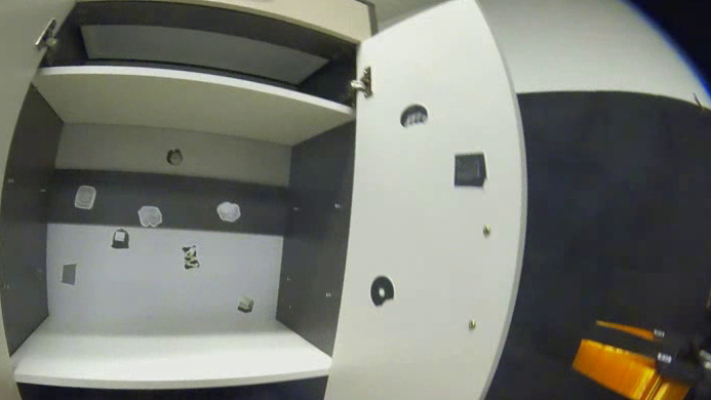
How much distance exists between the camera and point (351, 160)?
50.5 centimetres

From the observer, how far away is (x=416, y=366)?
304 mm

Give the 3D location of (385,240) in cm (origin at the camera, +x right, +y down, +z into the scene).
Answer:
(3.7, 5.4, 39.8)

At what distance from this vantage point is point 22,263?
0.270 metres

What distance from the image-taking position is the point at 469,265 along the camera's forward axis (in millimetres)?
295

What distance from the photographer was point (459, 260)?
1.004ft

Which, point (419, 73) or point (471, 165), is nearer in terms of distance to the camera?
point (471, 165)

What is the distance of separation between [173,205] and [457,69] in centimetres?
53.1

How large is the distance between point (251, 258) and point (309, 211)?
0.171 m

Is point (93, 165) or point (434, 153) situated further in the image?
point (93, 165)

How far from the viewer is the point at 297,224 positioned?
63.1 cm

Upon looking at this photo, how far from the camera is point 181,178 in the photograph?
0.560 m

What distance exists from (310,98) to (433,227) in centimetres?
27.9

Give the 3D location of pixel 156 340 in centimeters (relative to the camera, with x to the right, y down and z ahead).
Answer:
(-31.1, 24.6, 40.3)

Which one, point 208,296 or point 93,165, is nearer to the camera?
point 93,165

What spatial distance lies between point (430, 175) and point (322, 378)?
0.365 meters

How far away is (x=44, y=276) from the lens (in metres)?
0.361

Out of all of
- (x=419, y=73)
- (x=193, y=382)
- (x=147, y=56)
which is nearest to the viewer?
(x=193, y=382)

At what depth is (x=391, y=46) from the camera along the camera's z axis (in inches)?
17.87

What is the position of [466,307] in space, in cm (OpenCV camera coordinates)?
(11.0, 10.6, 28.4)

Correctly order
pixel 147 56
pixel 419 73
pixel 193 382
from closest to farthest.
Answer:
pixel 193 382 < pixel 419 73 < pixel 147 56

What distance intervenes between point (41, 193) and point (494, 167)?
0.622 meters

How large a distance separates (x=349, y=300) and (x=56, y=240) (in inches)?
20.39
